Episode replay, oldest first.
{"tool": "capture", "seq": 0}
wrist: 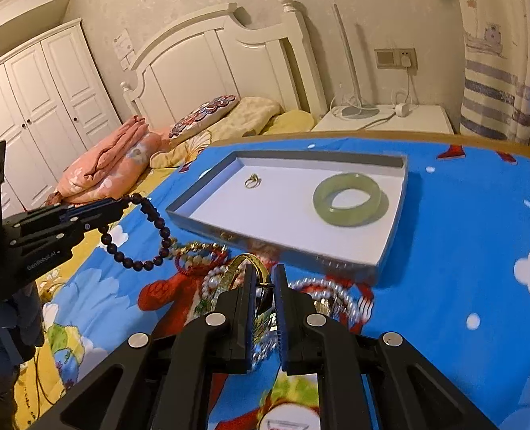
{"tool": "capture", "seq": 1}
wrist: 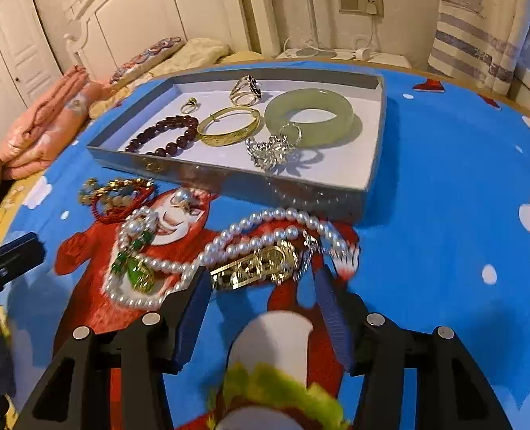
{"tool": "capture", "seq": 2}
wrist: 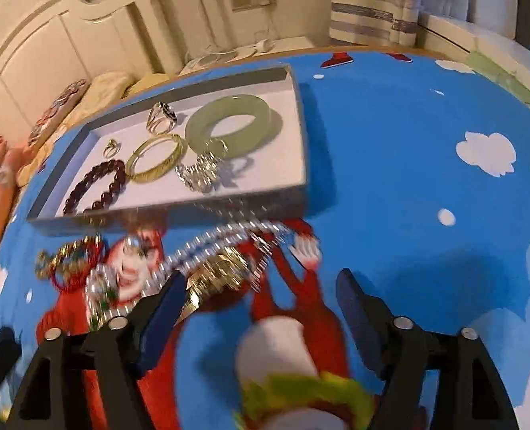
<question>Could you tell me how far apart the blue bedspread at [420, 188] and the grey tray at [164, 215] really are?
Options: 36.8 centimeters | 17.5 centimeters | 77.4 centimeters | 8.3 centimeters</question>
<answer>17.5 centimeters</answer>
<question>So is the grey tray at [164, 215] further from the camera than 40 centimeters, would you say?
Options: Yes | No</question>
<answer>No</answer>
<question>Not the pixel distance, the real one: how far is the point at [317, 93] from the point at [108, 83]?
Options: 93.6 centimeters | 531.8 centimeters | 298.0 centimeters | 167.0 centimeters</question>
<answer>93.6 centimeters</answer>
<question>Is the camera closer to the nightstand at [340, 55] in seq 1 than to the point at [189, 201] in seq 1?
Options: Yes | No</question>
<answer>No</answer>
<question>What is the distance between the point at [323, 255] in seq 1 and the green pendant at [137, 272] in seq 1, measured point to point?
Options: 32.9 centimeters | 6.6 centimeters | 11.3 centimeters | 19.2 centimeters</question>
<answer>11.3 centimeters</answer>
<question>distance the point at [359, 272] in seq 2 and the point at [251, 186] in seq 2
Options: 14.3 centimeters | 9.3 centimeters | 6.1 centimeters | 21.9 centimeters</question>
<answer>9.3 centimeters</answer>
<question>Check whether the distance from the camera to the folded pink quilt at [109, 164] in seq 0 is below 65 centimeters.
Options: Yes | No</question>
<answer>No</answer>
